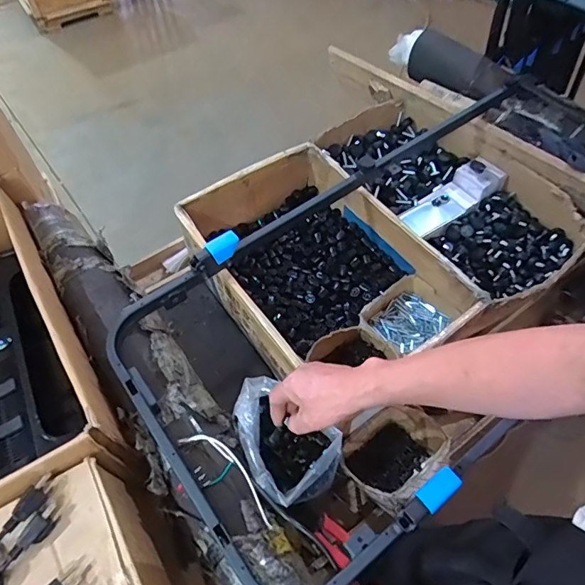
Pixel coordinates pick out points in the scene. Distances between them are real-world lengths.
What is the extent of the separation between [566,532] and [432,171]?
0.89m

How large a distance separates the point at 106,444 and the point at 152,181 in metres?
1.53

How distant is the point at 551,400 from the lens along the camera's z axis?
44.6 centimetres

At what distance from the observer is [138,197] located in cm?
197.3

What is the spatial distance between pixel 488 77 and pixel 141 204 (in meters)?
1.40

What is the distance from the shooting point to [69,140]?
7.581ft

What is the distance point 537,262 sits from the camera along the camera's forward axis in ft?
3.11

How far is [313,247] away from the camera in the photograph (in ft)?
3.30

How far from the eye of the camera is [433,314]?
91.5cm

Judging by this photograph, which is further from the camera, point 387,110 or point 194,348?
point 387,110

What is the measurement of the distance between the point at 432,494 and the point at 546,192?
2.443 feet

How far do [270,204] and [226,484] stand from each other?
67.5 centimetres

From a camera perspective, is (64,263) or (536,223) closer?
(64,263)

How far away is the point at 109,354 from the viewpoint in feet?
2.25

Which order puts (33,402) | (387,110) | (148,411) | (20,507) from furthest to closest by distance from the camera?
(387,110)
(33,402)
(148,411)
(20,507)

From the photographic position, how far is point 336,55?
1308 millimetres

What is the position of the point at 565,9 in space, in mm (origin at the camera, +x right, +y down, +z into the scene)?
(610, -632, 1028)

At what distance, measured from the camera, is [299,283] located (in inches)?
38.69

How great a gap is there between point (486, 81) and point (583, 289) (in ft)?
1.88

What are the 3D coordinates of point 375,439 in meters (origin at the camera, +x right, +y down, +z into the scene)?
(0.155, 0.273, 0.856)

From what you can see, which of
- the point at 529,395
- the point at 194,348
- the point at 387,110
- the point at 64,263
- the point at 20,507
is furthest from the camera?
the point at 387,110

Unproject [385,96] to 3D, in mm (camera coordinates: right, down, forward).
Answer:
(249, -523, 1226)

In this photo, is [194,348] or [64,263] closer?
[64,263]
